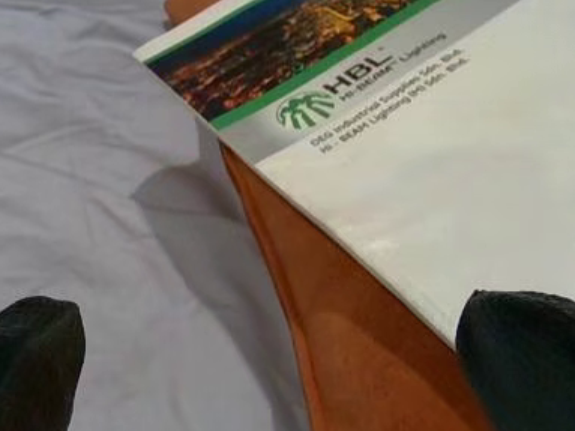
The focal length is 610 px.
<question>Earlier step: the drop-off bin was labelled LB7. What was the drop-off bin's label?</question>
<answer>The drop-off bin was labelled LB7.</answer>
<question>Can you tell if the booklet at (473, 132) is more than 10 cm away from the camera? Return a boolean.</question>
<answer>True</answer>
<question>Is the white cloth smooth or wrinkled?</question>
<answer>The white cloth is wrinkled.</answer>
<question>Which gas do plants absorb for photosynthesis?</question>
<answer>Plants absorb carbon dioxide for photosynthesis.</answer>
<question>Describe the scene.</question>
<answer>A mostly white printed booklet with a colourful picture band lies over an orange-brown item on wrinkled pale fabric. Two dark gripper fingers show at the lower left and lower right edges.</answer>
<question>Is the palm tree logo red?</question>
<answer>No, the palm tree logo is green.</answer>
